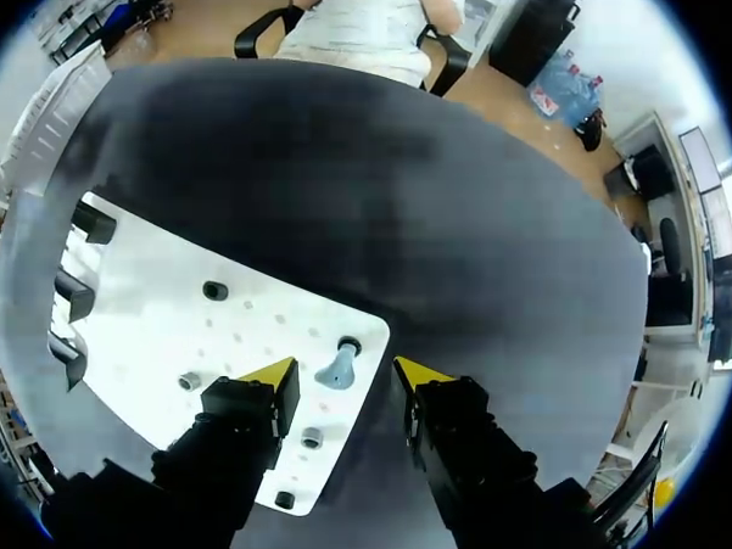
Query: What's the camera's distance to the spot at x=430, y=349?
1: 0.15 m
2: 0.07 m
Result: 1: 0.15 m
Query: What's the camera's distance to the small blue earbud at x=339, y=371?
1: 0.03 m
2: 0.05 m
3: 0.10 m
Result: 3: 0.10 m
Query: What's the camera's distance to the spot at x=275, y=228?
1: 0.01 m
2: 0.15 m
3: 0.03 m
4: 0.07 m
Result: 2: 0.15 m
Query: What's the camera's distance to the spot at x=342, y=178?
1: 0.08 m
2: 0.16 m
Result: 2: 0.16 m
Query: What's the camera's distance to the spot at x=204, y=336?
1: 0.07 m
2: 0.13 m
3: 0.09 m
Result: 2: 0.13 m
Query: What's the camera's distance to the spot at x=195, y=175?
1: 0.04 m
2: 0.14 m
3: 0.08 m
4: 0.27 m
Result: 2: 0.14 m
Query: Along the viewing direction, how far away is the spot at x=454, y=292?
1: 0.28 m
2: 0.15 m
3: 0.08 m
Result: 2: 0.15 m
